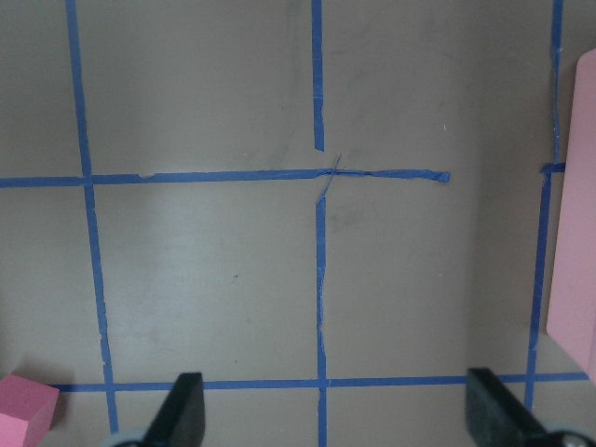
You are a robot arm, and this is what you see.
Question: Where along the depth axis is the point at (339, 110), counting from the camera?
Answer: approximately 43.9 cm

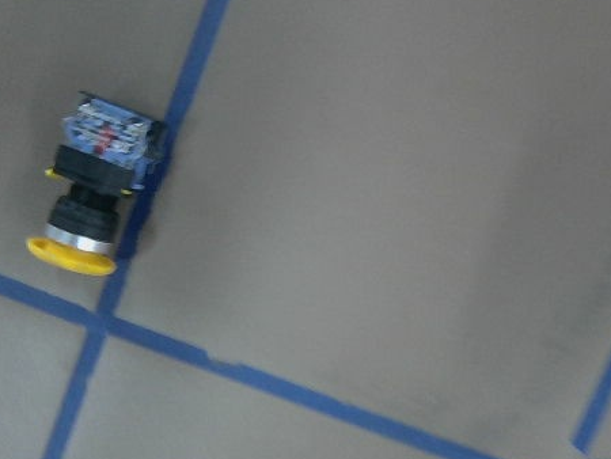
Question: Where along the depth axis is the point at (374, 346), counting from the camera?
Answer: approximately 30.7 cm

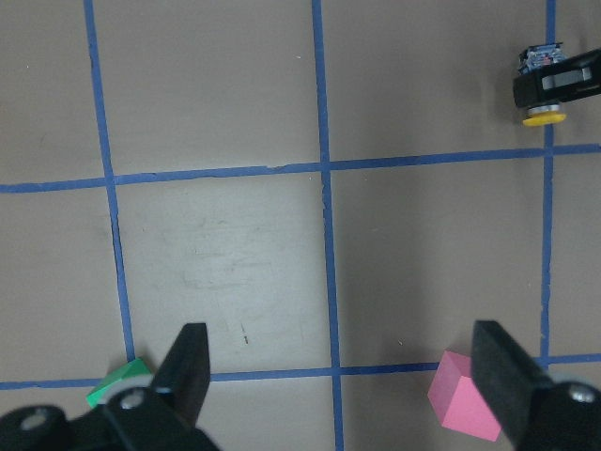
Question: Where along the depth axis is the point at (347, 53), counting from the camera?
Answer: approximately 45.8 cm

